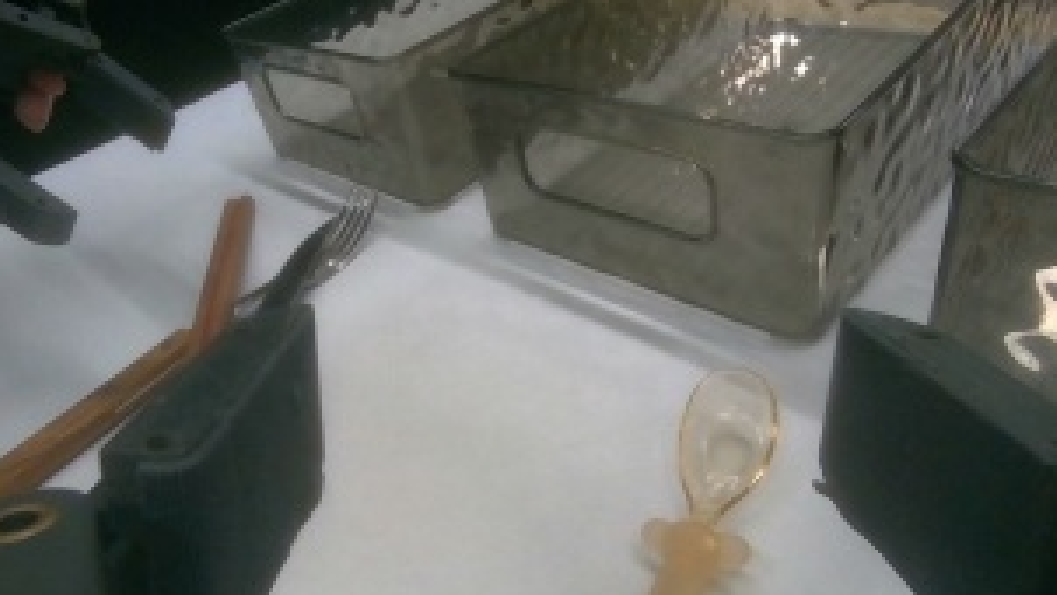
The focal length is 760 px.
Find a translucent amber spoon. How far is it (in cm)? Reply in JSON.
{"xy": [715, 460], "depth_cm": 22.2}
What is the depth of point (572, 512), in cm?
21.7
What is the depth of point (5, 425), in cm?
29.9
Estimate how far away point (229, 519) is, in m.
0.072
